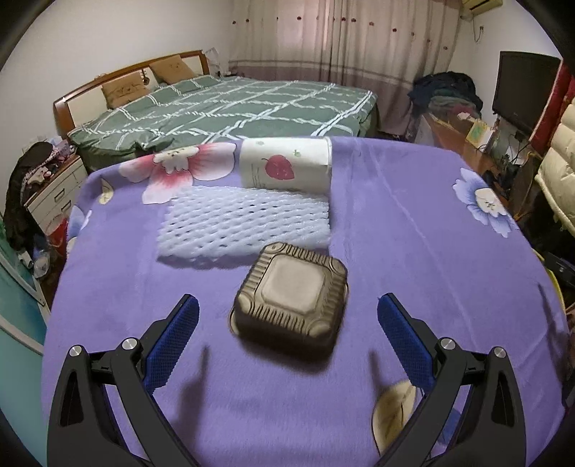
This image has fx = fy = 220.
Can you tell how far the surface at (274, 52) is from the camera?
Depth: 217.9 cm.

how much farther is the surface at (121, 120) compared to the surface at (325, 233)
Roughly 94.3 cm farther from the camera.

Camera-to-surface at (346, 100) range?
Approximately 121.0 cm.

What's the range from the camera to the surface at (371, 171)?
Around 25.5 cm.

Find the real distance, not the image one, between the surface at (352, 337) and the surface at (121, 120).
Somewhere around 183.0 cm.

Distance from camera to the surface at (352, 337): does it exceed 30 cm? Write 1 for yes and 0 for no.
0

